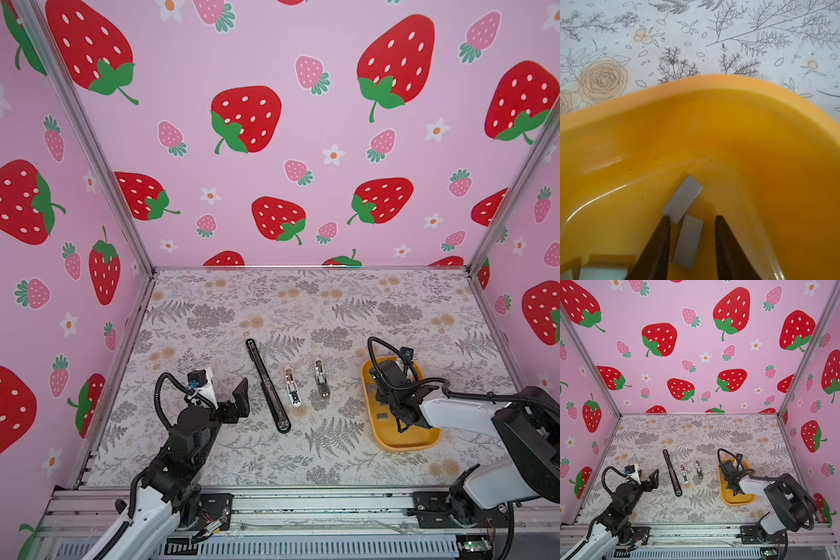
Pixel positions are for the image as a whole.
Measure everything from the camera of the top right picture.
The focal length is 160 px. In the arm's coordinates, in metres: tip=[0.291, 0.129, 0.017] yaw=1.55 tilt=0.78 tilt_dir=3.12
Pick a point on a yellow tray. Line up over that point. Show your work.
Yellow tray: pixel (641, 116)
Spot straight below the gripper: (691, 224)
Gap right in the image ≈ -0.017 m
Gap up in the image ≈ 0.043 m
Image right, in the arm's axes = (cos(yaw), sin(yaw)) = (cos(1.55), sin(1.55)) = (0.021, 1.000)
Image up, in the arm's axes = (-sin(yaw), cos(yaw)) = (-1.000, 0.021)
Move = gap right × image right + gap up × image up = -0.017 × (0.021, 1.000) + 0.043 × (-1.000, 0.021) = (-0.043, -0.016) m
New position = tip + move = (0.291, 0.129) + (-0.043, -0.016) = (0.248, 0.113) m
Length of the move = √((-0.043)² + (-0.016)²) = 0.046 m
Lined up before moving (within 0.02 m)? 0.046 ≥ 0.02, so no
